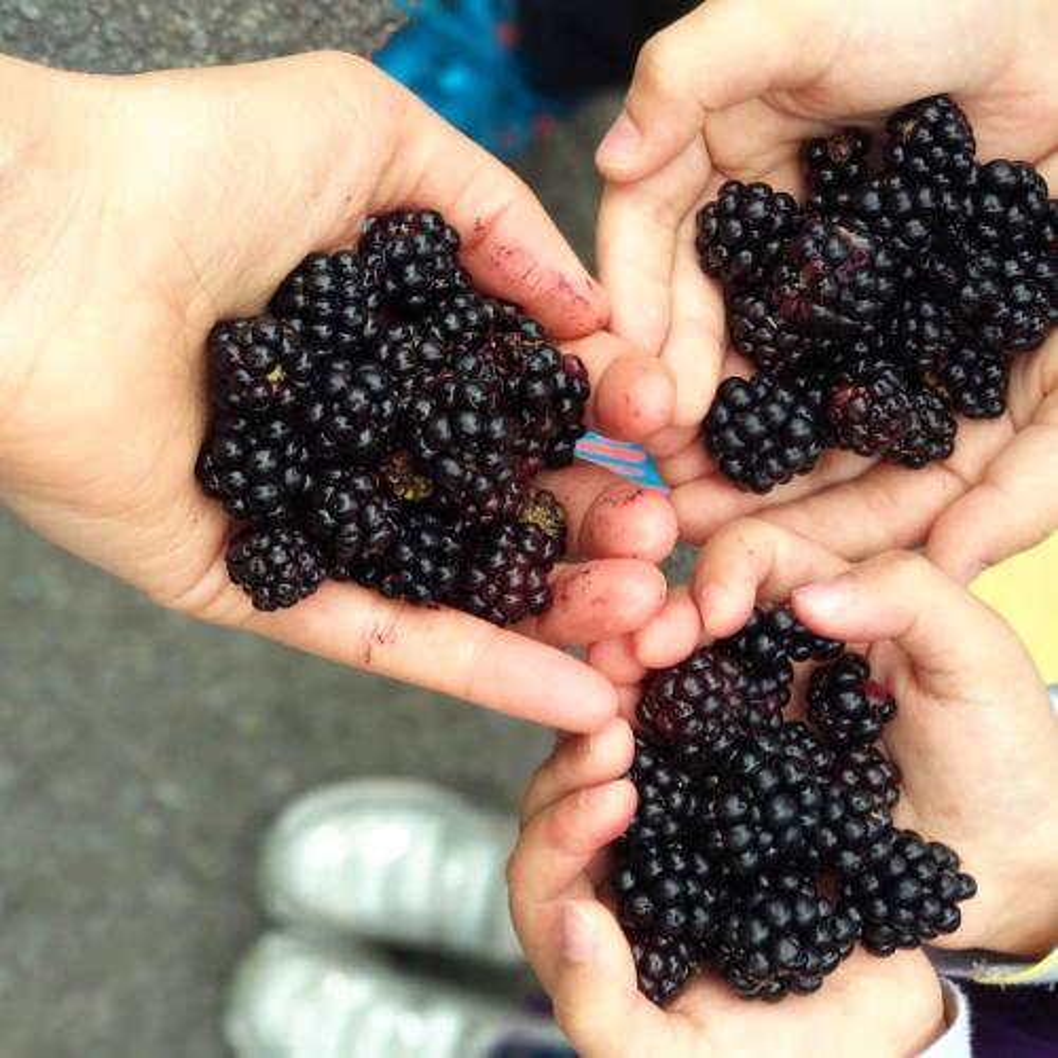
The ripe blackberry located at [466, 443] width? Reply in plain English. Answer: My estimate is 2 centimeters.
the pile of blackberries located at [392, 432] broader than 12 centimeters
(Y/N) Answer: N.
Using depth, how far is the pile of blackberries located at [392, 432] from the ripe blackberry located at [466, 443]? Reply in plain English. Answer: Best guess: 2 centimeters.
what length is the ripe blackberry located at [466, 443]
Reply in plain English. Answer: Looks like 3 centimeters.
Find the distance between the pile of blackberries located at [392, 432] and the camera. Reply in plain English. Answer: It's about 36 centimeters away.
